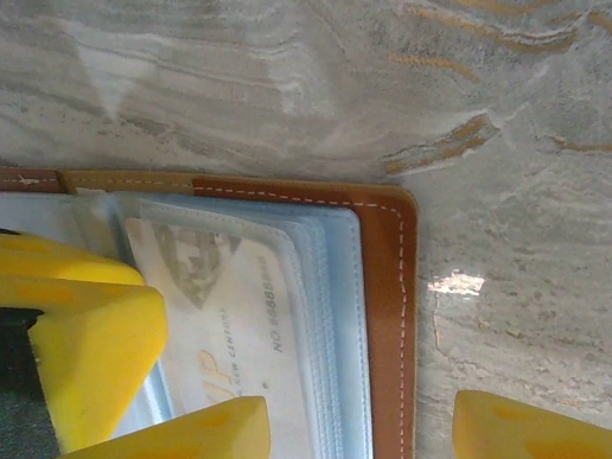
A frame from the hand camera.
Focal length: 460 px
How much do the fingers need to go left or right to get in line with the credit cards at [231, 335]? [m] 0.033 m left
How much farther forward along the tool axis is the credit cards at [231, 335] than the fingertips? [m] 0.028 m
